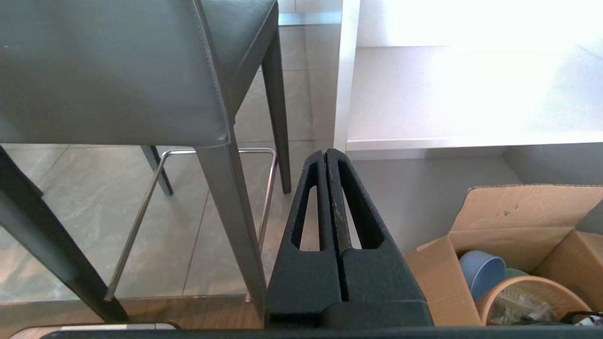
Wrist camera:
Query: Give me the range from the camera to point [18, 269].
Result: 783 mm.
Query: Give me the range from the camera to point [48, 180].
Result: 1014 mm.
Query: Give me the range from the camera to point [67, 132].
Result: 309 mm.
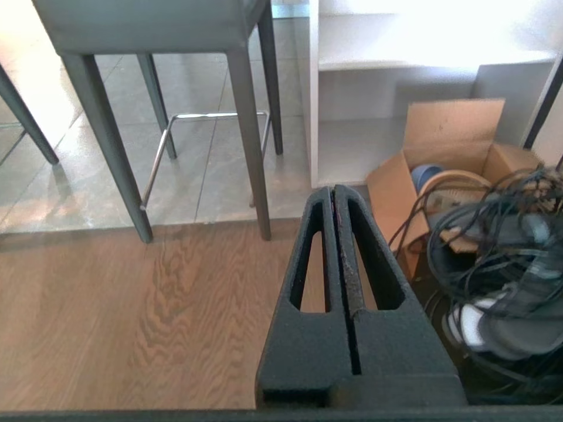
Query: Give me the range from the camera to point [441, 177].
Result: 883 mm.
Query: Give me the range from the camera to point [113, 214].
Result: 1165 mm.
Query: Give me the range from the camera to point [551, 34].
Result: 800 mm.
